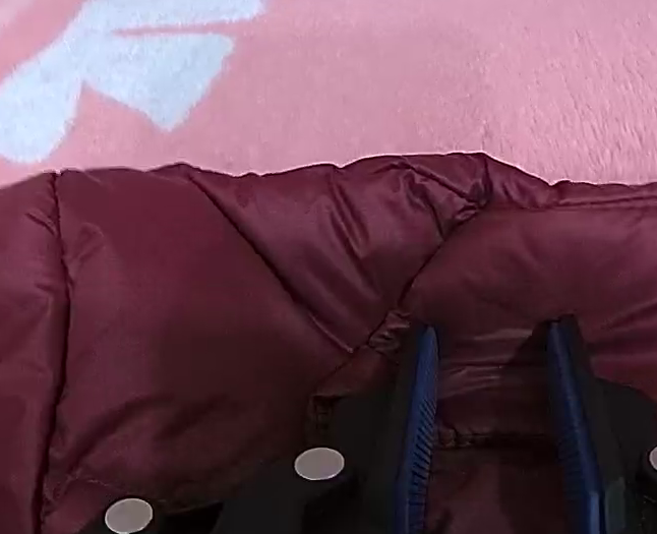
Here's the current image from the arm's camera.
measured depth of the surface at column 240, row 12 ... 184 millimeters
closest between the surface at column 469, row 44 and the surface at column 468, row 338 ... the surface at column 468, row 338
the surface at column 247, row 329 compared to the surface at column 538, row 58, nearer ... the surface at column 247, row 329
